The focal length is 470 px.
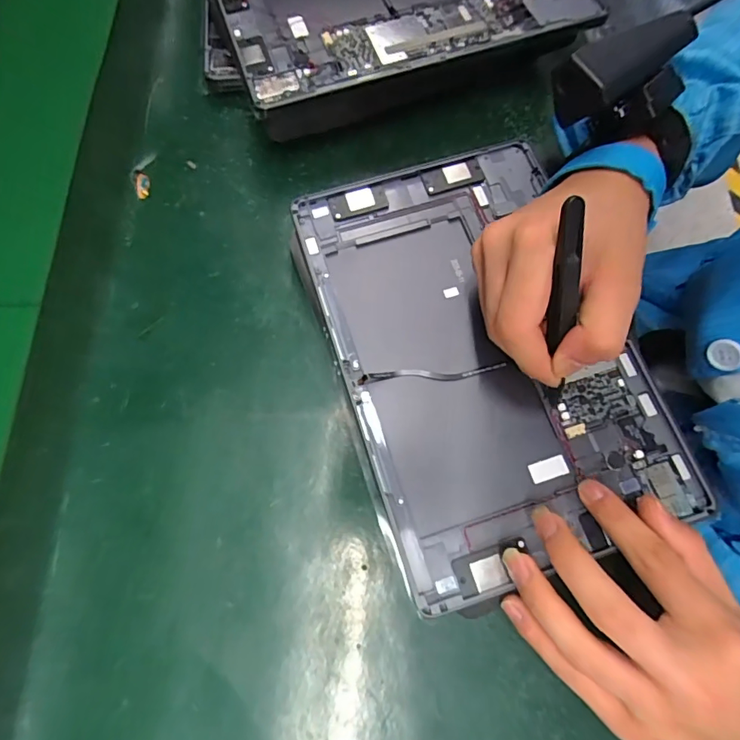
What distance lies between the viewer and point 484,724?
24.3 cm

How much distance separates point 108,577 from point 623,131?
0.36 meters

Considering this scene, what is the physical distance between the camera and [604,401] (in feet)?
0.88

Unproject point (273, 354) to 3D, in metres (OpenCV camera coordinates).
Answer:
(-0.062, -0.010, 0.303)

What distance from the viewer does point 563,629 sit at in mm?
203

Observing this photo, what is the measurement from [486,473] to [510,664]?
101mm

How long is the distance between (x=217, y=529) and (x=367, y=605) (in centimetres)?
9.5

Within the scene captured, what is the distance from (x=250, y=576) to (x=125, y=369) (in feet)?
0.49

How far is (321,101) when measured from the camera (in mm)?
312

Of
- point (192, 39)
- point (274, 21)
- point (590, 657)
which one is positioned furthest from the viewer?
point (192, 39)

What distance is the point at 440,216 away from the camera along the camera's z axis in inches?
12.09

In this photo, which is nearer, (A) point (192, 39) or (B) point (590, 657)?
(B) point (590, 657)

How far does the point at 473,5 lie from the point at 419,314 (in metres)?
0.24

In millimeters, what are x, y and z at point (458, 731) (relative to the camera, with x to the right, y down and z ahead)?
(46, 186, 242)

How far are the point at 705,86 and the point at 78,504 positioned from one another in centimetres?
41.8

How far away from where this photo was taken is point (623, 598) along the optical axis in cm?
19.5

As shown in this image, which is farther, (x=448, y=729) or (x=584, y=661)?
(x=448, y=729)

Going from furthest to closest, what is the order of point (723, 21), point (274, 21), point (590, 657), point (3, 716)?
1. point (274, 21)
2. point (723, 21)
3. point (3, 716)
4. point (590, 657)

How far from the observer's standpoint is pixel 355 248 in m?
0.30

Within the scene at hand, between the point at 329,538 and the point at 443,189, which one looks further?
the point at 443,189

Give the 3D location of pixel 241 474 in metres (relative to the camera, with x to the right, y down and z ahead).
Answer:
(-0.076, 0.062, 0.279)

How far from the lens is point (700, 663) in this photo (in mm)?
191

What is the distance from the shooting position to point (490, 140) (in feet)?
1.19
